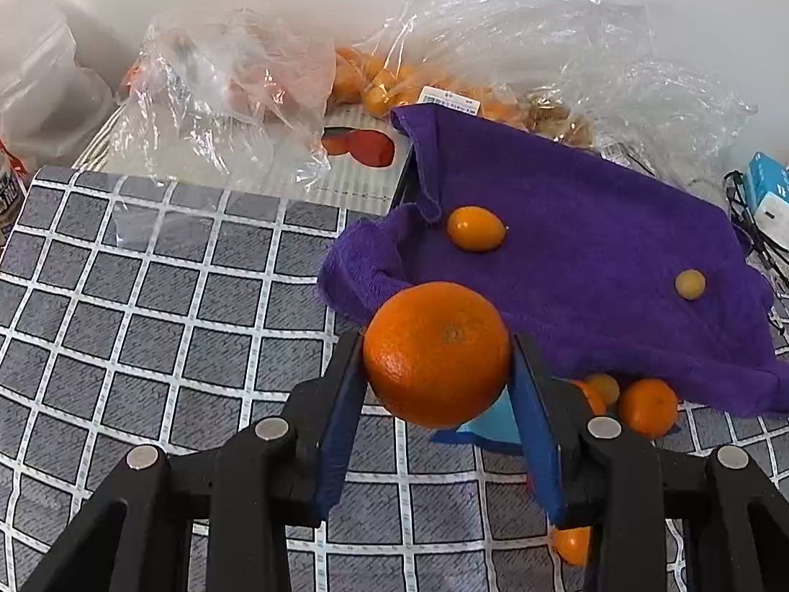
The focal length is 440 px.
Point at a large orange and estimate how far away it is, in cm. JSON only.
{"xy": [437, 350], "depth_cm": 10.1}
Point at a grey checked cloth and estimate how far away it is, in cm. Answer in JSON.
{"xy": [145, 311], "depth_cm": 22.1}
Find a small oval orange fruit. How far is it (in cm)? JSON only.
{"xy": [569, 542], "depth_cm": 17.5}
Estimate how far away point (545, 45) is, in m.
0.425
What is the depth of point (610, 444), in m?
0.069
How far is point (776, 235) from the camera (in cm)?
46.1
